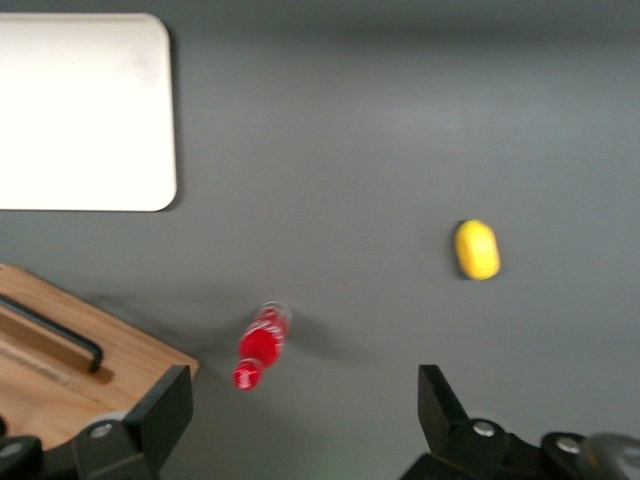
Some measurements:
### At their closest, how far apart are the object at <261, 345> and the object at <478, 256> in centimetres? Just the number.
25.4

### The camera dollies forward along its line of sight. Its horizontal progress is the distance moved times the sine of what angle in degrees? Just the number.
10

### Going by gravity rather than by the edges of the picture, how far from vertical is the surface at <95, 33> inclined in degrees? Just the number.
90

